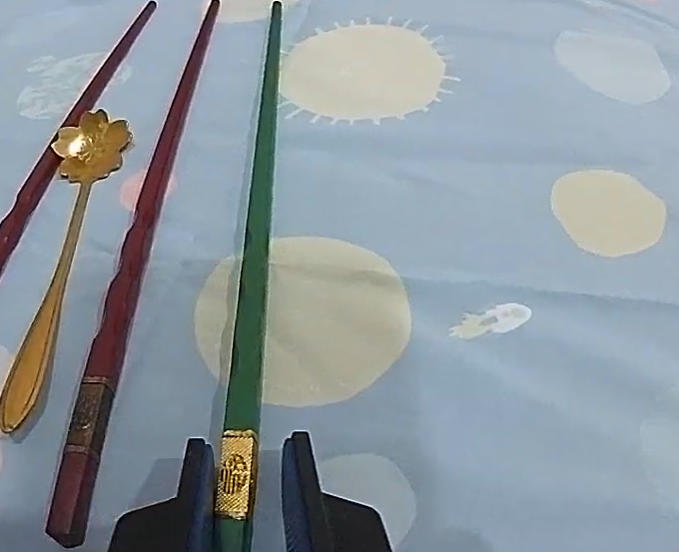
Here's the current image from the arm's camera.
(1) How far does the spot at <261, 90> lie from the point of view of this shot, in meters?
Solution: 0.215 m.
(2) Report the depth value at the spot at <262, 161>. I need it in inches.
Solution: 7.3 in.
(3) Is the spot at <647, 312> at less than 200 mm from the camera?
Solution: Yes.
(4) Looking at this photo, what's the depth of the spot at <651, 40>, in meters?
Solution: 0.224 m.
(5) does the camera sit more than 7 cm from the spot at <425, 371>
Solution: Yes.
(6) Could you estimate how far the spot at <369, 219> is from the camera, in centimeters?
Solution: 17.0 cm.
